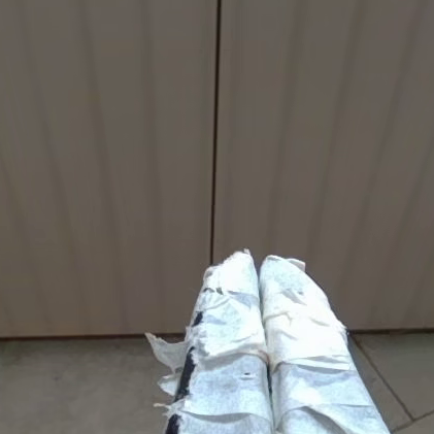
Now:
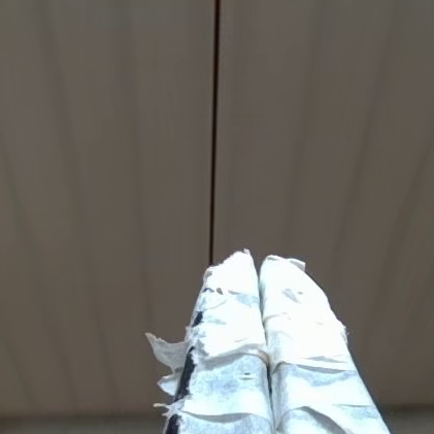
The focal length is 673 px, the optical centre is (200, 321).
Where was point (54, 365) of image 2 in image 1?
[69, 282]
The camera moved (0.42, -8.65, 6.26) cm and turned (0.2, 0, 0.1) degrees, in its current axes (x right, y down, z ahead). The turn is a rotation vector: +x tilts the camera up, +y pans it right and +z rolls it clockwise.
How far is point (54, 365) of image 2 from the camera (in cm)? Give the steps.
In image 1: (69, 282)
Lens distortion: small
Without the rotation = (69, 282) rotated by (-0.2, 0, -0.1) degrees = (69, 285)
Parallax in y = 285 - 365 = -80 px
Pixels from centre = 285 - 321 = -36 px
Depth = (focal length × move down - pixels from centre × move ahead) / parallax = (673 × (-8.65) - (-36) × 6.26) / (-80) = (-5821.45 - (-225.36)) / (-80) = -5596.09 / (-80) = 70.0 cm
